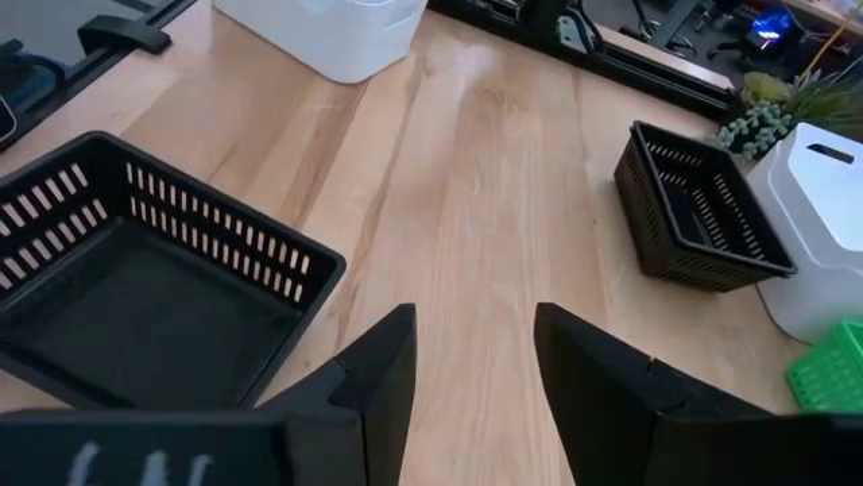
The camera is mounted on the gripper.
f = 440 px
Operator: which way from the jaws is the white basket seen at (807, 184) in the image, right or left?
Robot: Right.
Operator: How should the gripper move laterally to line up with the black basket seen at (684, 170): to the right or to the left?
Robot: Right.
